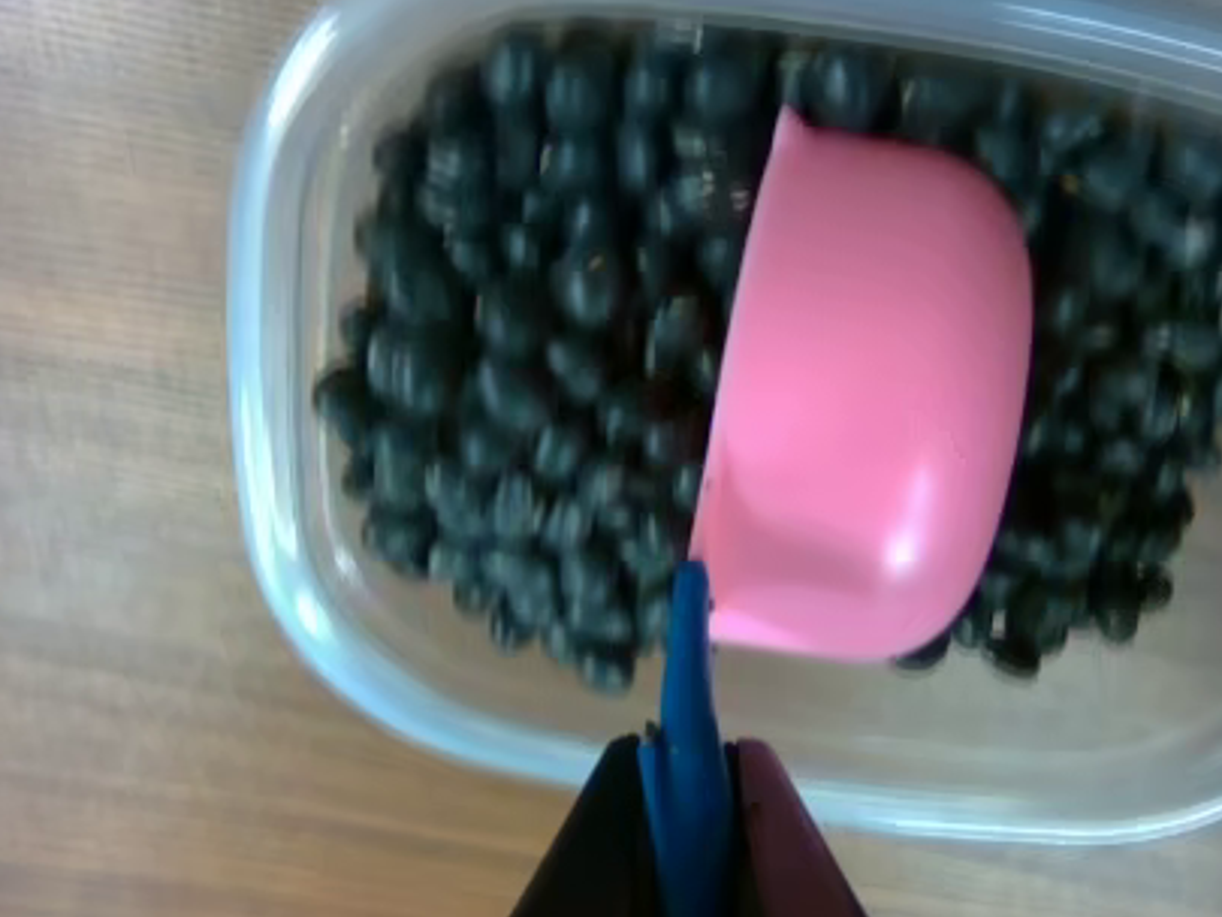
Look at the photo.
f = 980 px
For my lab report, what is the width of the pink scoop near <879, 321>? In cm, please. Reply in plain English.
A grasp on the pink scoop near <879, 321> requires a jaw opening of about 4.0 centimeters.
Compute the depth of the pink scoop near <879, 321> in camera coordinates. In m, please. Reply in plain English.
The depth of the pink scoop near <879, 321> is 0.122 meters.
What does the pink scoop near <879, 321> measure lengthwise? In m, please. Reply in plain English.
The estimated length of the pink scoop near <879, 321> is 0.068 meters.
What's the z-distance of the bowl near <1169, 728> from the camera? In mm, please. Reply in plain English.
The bowl near <1169, 728> lies at roughly 235 millimeters from the camera.
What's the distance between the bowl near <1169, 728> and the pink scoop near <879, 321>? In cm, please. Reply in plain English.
Measured in 3D, the distance from the bowl near <1169, 728> to the pink scoop near <879, 321> is 16.9 centimeters.
